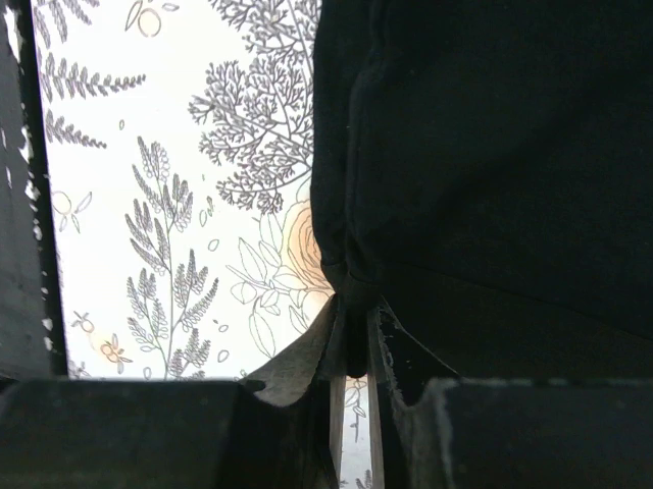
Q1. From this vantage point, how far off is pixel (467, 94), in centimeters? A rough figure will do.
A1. 12 cm.

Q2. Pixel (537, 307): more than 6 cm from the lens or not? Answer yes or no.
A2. Yes.

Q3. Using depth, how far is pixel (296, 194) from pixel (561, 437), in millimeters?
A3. 124 mm.

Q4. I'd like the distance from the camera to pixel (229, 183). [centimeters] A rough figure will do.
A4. 15 cm.

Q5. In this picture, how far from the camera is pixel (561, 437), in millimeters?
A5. 29 mm.

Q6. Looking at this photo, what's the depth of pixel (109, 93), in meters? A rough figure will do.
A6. 0.15 m.

